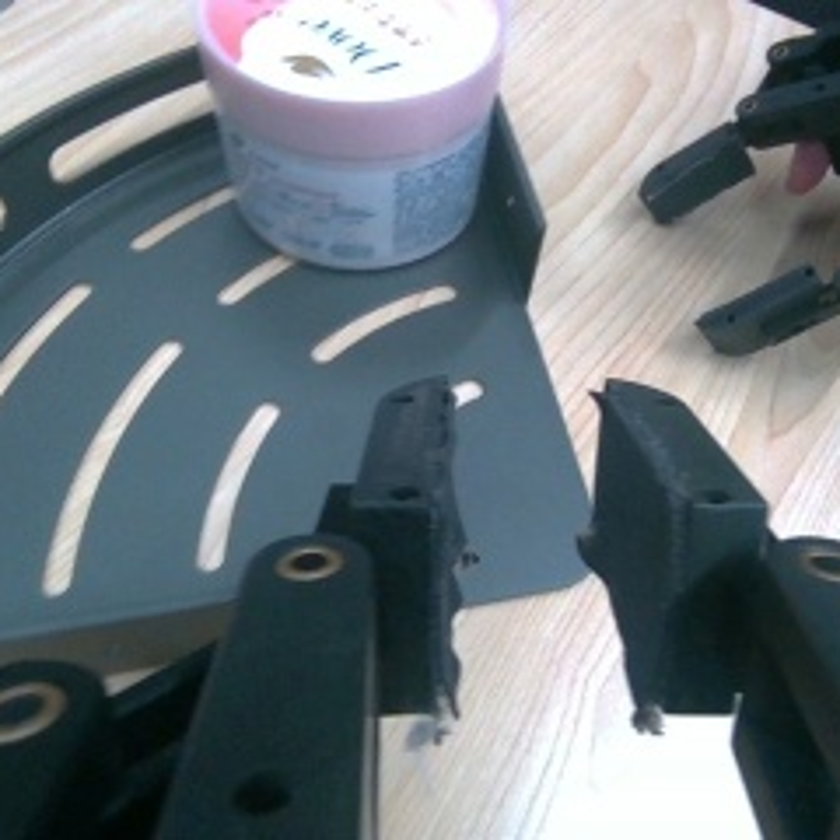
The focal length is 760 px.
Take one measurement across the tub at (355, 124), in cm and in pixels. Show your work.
True size ≈ 8.4 cm
Opposite edges: (222, 134), (488, 134)
Size in the image = 488 - 222 = 266 px
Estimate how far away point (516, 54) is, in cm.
34.6
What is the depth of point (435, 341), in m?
0.256
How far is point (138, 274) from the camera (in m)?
0.259
